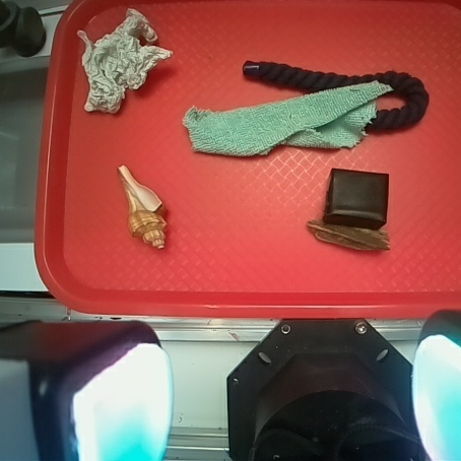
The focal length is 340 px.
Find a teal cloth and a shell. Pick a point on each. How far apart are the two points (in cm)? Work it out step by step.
Teal cloth: pixel (285, 126), depth ≈ 30.9 cm
Shell: pixel (142, 210), depth ≈ 29.6 cm
Difference in the image plane ≈ 14.9 cm
Depth difference = 30.9 − 29.6 = 1.3 cm
Total distance = √(difference in the image plane² + depth difference²) = √(14.9² + 1.3²) = 15.0 cm
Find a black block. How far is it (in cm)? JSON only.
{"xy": [357, 198], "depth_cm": 27.8}
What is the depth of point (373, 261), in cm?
30.8
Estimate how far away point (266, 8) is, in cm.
32.9
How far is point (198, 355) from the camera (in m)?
0.309
